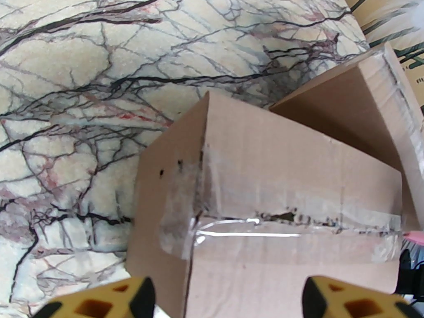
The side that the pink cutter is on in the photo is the right.
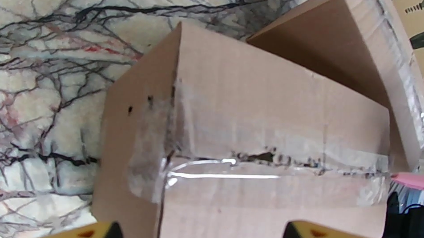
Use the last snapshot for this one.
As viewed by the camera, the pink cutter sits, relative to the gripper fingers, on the right.
